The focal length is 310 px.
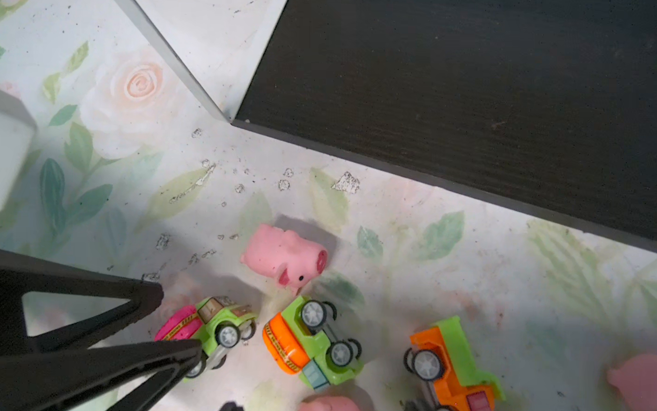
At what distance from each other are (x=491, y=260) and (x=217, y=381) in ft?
0.56

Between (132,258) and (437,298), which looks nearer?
(437,298)

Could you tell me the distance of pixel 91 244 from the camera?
0.720 ft

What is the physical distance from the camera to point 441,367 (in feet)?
0.45

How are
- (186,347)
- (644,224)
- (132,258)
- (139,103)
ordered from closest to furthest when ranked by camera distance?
(186,347), (644,224), (132,258), (139,103)

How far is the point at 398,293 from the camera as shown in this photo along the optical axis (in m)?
0.18

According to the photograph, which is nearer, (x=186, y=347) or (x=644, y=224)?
(x=186, y=347)

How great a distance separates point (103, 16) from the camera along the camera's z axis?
28.8 cm

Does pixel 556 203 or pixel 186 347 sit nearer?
pixel 186 347

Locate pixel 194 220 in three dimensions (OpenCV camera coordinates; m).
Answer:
(-0.092, 0.010, 0.212)

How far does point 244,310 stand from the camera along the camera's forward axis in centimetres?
18.1

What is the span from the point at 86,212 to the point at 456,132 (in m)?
0.26

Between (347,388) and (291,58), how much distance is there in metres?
0.20

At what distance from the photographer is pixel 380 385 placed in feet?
0.54

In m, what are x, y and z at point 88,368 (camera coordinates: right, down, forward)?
(-0.087, 0.055, 0.105)

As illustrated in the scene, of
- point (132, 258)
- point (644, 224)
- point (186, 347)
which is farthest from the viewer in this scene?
point (132, 258)

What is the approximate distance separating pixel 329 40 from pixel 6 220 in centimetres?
28.5

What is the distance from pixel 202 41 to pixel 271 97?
0.09m

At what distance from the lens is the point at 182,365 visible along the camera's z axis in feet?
0.46

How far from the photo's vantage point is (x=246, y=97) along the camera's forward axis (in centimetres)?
22.3

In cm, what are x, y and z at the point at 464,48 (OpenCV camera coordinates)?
(8.3, -8.9, 20.6)

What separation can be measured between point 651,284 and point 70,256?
35.4 cm

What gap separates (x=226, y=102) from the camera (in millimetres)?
236
